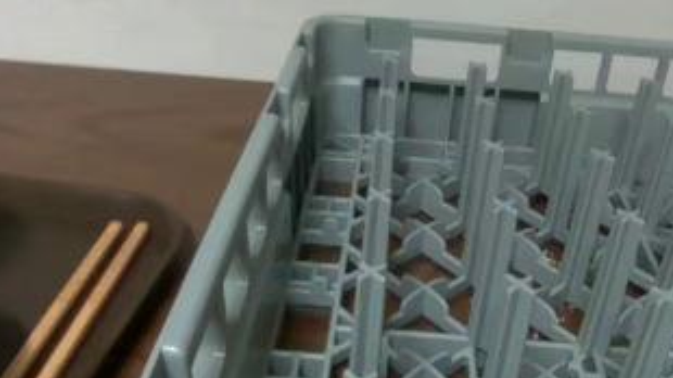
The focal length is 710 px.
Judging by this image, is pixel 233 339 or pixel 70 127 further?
pixel 70 127

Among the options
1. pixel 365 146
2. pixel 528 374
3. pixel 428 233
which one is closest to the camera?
pixel 528 374

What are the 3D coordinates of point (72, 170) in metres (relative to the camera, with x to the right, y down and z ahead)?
(-0.175, -0.012, 0.485)

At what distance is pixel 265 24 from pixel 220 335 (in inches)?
15.60

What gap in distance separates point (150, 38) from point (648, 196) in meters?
0.419

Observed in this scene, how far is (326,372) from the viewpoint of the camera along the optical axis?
0.305 meters

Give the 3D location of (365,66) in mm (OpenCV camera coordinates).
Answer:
(21, -83, 481)

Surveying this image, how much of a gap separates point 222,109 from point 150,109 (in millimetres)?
55

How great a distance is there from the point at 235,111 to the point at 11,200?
0.186 metres

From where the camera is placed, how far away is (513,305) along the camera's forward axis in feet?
0.817

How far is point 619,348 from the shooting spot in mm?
319

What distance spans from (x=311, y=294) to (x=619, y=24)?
1.175ft

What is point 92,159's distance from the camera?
49.7 centimetres

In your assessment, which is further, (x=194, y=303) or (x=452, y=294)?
(x=452, y=294)

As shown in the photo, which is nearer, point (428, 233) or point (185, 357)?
point (185, 357)

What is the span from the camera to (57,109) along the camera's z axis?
0.561 meters

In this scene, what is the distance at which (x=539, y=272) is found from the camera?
14.91 inches

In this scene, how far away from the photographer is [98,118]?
1.813 ft

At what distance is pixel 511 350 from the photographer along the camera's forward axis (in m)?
0.259

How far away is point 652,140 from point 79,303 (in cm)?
36.2

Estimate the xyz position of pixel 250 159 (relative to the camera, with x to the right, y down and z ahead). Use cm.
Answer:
(-3.4, -1.2, 29.4)

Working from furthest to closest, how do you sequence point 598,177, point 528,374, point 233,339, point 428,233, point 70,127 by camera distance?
point 70,127 > point 428,233 > point 598,177 > point 528,374 > point 233,339

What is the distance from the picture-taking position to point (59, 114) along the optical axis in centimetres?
55.8
